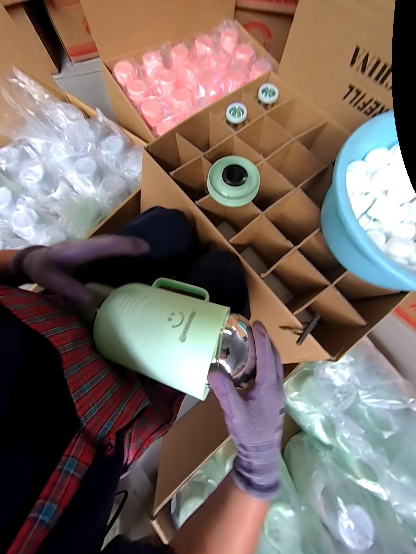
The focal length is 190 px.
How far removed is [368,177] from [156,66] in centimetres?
91.6

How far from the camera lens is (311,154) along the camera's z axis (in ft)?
2.054

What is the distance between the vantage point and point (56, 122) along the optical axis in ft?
2.095

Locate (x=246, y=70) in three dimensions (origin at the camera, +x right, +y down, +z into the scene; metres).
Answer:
(0.161, -0.867, 0.825)

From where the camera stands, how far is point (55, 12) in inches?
34.91

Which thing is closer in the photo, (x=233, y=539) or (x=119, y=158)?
(x=233, y=539)

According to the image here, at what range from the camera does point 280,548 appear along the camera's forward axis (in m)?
0.426

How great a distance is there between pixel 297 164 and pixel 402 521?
0.980 metres

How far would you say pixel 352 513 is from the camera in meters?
0.462

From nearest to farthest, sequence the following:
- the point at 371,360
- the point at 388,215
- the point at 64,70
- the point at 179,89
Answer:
the point at 388,215 < the point at 371,360 < the point at 179,89 < the point at 64,70

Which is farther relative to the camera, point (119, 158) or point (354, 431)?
point (119, 158)

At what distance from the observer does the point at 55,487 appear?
0.138 m

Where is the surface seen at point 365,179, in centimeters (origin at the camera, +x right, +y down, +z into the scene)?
(35.1, -21.6, 43.9)

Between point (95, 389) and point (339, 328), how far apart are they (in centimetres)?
52.5

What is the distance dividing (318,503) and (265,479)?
23.08 inches

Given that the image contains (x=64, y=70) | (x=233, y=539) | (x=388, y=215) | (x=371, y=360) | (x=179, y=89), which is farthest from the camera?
(x=64, y=70)

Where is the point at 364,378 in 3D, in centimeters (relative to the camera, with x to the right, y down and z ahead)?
(39.3, 25.8, 48.5)

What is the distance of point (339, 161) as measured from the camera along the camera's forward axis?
0.342 m

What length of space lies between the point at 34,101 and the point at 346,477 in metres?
1.497

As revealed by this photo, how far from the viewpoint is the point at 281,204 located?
56.6 cm

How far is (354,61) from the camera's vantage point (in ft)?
1.512

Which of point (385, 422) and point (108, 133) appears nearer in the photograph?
point (385, 422)

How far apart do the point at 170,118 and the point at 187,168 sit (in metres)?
0.383
